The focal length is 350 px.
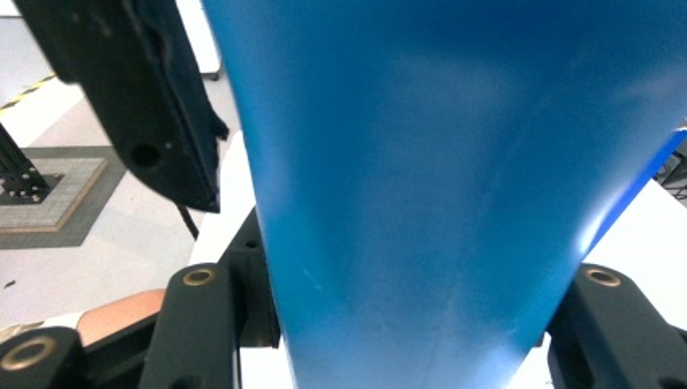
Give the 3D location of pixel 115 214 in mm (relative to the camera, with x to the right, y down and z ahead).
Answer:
(-668, 61, 1029)

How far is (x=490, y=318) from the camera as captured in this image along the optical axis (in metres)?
0.060

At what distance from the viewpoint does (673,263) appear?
0.322 metres

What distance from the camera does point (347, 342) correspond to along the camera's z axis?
6.6 centimetres

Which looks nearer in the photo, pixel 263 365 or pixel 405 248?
pixel 405 248

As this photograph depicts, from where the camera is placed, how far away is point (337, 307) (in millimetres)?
60

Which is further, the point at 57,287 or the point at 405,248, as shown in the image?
the point at 57,287

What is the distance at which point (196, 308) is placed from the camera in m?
0.064

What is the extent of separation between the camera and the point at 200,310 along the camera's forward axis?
64 millimetres

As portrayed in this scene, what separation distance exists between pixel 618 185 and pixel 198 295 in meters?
0.071

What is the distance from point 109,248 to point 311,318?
108.0cm

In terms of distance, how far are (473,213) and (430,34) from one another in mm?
24

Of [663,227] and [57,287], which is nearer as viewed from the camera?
[663,227]

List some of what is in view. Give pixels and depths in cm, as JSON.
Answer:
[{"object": "blue wall", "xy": [452, 187], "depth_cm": 4.4}]

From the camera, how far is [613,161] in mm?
42

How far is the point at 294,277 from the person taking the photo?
60 mm

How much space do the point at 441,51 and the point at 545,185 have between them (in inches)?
0.87

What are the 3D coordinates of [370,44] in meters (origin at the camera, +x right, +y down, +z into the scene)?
(0.003, -0.015, 0.035)
